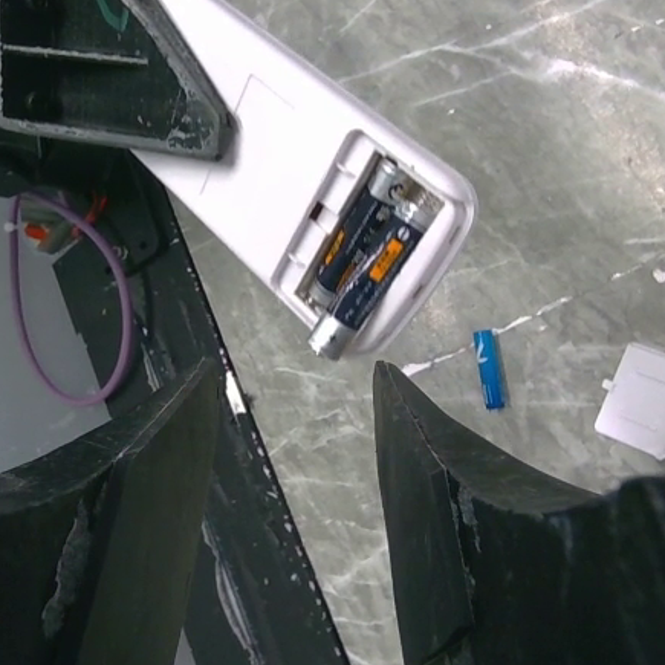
Is the battery cover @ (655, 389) sitting left or right of the fingertips?
right

Project the fingertip-to-small blue battery @ (483, 340) vector onto the approach axis: how long is it? Use millimeters.
113

How much reach is still needed along the approach axis to get level with the battery cover? Use millimeters.
76

how far left-right is the small blue battery @ (483, 340) relative to the hand
Use millimeters. Positive means left.
-97

